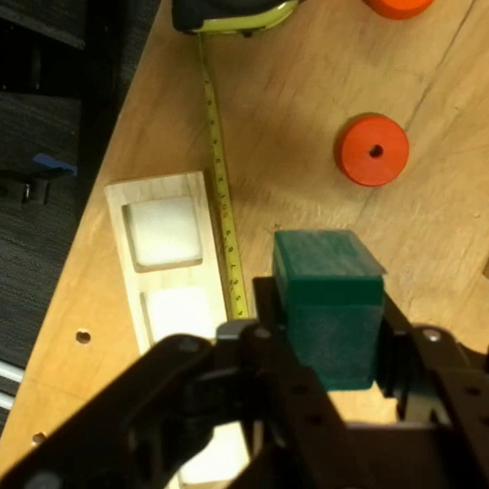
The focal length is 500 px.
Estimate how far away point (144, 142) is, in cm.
27.4
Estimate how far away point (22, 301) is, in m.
1.264
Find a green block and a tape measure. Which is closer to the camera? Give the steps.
Green block: pixel (327, 272), depth: about 14.3 cm
Tape measure: pixel (221, 175), depth: about 27.3 cm
Comparison: 14.3 < 27.3
Closer: green block
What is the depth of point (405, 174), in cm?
27.6
